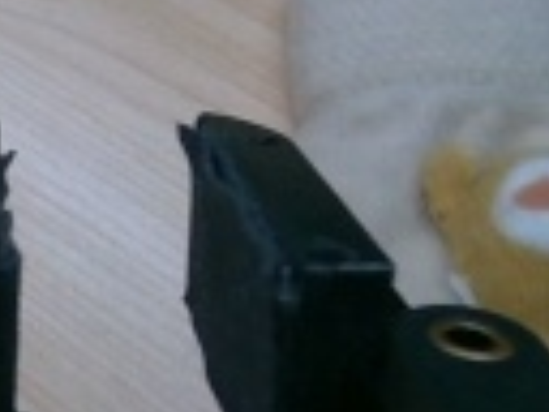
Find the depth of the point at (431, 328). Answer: 79mm
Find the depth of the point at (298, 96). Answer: 243mm
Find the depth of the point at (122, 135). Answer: 236mm
